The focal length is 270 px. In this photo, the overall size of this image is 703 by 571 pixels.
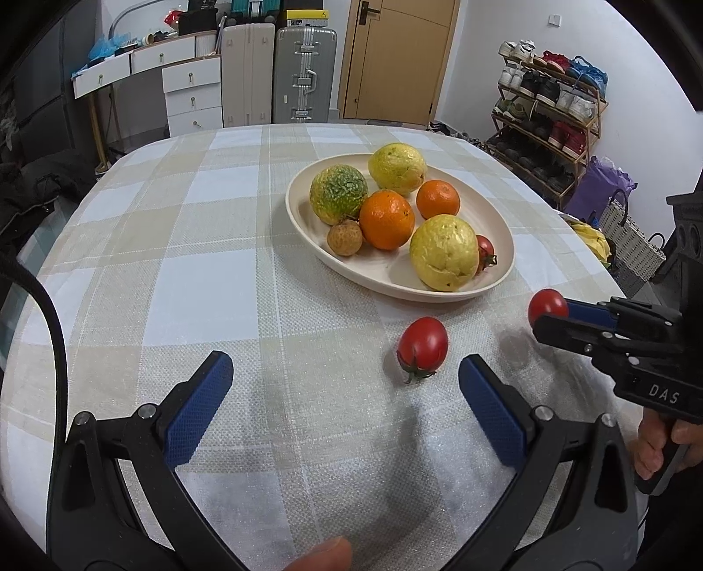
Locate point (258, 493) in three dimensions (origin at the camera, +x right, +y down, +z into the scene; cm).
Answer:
(-3.9, 9.9, 8.7)

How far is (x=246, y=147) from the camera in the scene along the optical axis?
32.1 cm

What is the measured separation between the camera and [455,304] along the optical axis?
17.9 centimetres

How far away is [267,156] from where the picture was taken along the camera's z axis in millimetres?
304

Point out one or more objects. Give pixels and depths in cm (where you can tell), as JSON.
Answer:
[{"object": "shoe rack", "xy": [554, 113]}, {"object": "cream oval plate", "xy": [501, 233], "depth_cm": 21.6}, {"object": "red tomato", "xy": [547, 305], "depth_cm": 13.2}]

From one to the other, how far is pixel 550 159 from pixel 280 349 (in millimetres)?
1747

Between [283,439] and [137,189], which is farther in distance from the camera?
[137,189]

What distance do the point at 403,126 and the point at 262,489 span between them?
7.901ft

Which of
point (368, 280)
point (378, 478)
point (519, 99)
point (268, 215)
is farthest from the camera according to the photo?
point (519, 99)

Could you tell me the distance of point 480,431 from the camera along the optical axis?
0.385 feet

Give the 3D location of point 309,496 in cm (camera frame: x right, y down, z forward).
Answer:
(-1.6, 10.0, 9.1)

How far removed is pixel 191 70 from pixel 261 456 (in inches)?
65.49

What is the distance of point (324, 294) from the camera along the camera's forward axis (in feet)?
0.565

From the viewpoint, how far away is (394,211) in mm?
174

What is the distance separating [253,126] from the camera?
1.268 ft

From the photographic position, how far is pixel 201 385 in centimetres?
8.0

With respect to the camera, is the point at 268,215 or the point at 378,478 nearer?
the point at 378,478

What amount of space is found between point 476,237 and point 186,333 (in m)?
0.186
